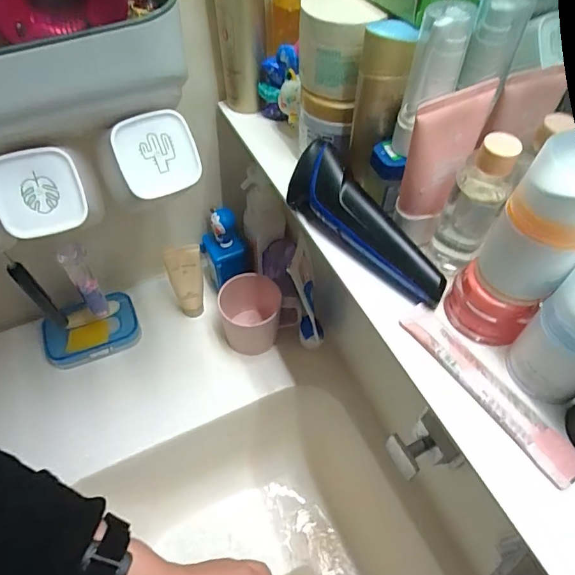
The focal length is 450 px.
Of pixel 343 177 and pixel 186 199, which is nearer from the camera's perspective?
pixel 343 177

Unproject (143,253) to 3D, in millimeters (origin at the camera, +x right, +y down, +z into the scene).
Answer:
(-191, -45, 594)

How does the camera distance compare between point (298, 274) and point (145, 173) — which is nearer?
point (145, 173)

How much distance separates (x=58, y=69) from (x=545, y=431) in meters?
0.361

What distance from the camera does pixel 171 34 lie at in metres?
0.290

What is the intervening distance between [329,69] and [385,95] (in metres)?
0.048

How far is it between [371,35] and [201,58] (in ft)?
0.559

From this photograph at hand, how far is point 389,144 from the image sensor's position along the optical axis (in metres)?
0.341

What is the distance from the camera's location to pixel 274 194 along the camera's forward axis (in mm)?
544

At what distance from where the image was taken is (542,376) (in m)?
0.268

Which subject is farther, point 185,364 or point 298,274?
point 185,364

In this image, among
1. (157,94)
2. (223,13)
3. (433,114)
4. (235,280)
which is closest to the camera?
(433,114)

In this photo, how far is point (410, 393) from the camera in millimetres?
585

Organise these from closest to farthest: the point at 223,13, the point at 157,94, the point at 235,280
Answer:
the point at 157,94, the point at 223,13, the point at 235,280

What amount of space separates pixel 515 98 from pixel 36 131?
315mm

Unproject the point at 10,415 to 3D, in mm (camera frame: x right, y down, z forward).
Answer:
(-323, 149, 522)

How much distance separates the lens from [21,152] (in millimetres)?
301

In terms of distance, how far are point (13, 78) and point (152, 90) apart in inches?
3.39

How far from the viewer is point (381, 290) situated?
1.098ft

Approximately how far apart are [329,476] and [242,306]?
265 millimetres

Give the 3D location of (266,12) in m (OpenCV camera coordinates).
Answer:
(-0.019, -0.251, 0.411)

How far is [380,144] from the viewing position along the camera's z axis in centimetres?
34.3

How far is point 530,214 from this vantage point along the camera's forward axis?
23.6 cm
